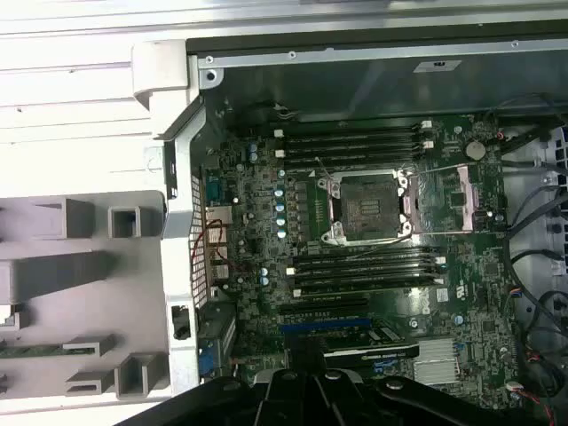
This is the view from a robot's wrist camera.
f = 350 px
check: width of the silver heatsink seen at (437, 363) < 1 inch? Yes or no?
no

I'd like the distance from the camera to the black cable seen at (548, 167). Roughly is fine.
Around 15 inches.

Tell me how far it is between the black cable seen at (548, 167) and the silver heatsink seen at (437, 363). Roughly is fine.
It comes to 9 inches.

